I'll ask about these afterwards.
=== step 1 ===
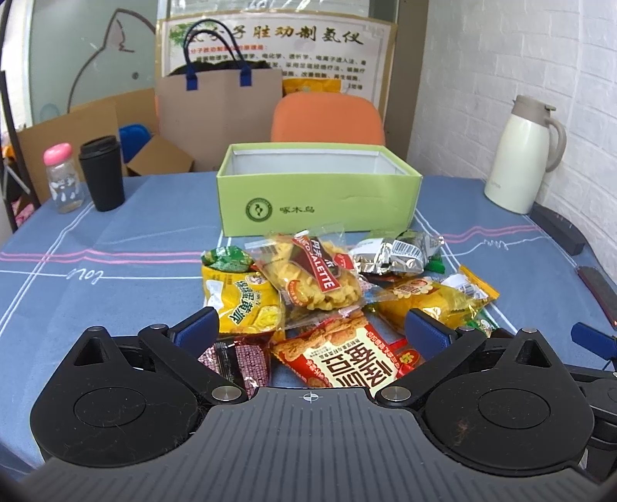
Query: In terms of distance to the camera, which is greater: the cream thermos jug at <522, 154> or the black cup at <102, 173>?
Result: The cream thermos jug.
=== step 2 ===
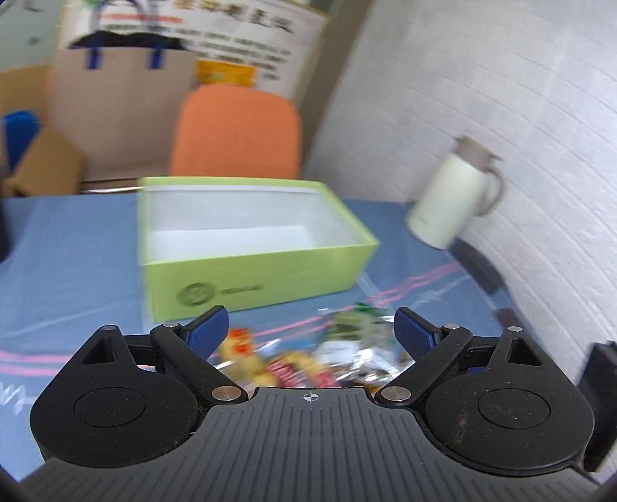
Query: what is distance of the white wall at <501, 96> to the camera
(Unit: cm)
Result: 54.0 cm.
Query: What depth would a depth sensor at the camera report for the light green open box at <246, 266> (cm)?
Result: 27.6 cm.
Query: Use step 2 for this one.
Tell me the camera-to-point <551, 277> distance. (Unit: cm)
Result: 48.3 cm.
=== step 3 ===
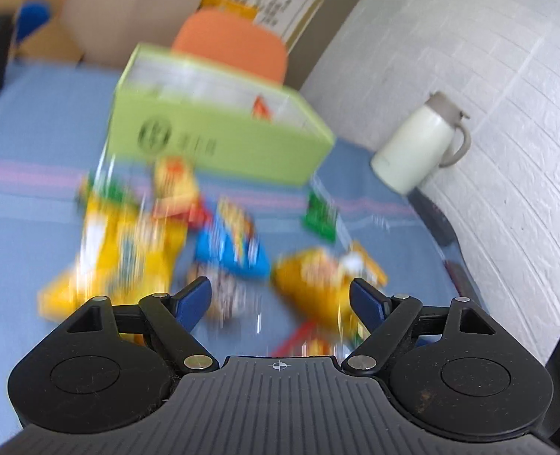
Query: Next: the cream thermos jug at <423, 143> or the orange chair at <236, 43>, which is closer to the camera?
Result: The cream thermos jug.
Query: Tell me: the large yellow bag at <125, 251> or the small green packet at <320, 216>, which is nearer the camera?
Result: The large yellow bag.
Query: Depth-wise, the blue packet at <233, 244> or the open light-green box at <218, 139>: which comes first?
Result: The blue packet.
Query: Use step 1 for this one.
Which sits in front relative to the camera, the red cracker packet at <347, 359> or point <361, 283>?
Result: The red cracker packet at <347, 359>.
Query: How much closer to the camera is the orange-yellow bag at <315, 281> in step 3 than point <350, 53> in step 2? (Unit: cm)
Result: 74.0 cm.
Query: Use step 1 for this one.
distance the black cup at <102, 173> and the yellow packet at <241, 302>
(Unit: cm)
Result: 37.8 cm.
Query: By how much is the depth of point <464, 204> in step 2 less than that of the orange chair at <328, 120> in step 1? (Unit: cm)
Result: 25.0 cm.
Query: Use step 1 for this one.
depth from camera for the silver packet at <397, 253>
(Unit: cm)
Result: 27.8 cm.
